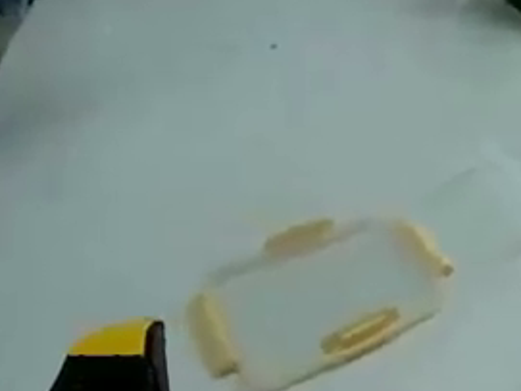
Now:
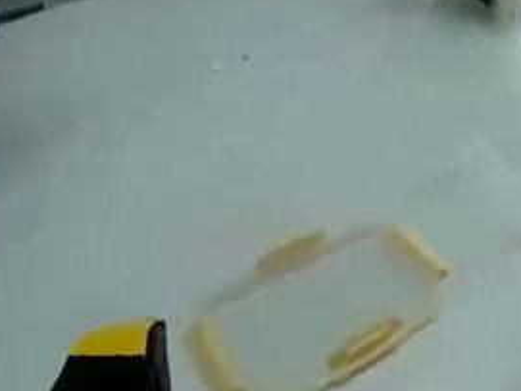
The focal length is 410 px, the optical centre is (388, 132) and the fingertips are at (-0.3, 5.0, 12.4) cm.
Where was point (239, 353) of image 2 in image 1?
[238, 327]
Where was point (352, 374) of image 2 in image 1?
[347, 359]
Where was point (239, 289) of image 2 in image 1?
[246, 265]
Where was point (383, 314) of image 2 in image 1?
[381, 304]
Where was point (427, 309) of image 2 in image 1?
[429, 304]
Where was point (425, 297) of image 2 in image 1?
[428, 292]
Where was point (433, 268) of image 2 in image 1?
[437, 264]
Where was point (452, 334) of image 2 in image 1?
[453, 330]
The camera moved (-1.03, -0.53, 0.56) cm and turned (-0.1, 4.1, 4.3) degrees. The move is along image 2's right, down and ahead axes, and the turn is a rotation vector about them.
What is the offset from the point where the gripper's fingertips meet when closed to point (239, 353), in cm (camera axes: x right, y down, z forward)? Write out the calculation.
Match in image 1: (238, 327)
Lens distortion: too large to triangulate
Depth ≈ 24.5 cm
Right of the camera ≈ -10.5 cm
Down from the camera ≈ 15.5 cm
From the fingertips = (right, down, depth) - fingertips = (-10.5, 15.5, 24.5) - (-0.3, 5.0, 12.4) = (-10.2, 10.5, 12.1) cm
Between the fingers? no
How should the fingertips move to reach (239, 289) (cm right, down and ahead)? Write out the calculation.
Match in image 1: (246, 265)
Lens distortion: too large to triangulate
Depth ≈ 28.9 cm
Right of the camera ≈ -11.6 cm
Down from the camera ≈ 12.3 cm
From the fingertips = (right, down, depth) - fingertips = (-11.6, 12.3, 28.9) - (-0.3, 5.0, 12.4) = (-11.3, 7.3, 16.5) cm
Between the fingers? no
